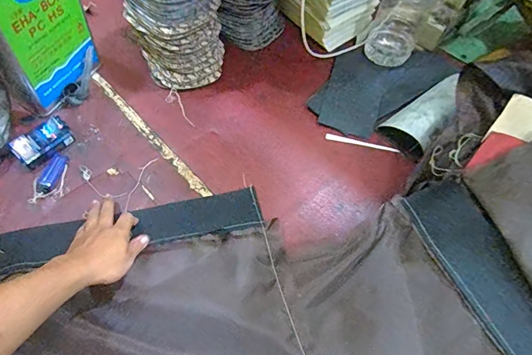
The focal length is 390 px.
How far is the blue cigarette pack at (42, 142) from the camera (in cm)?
65.5
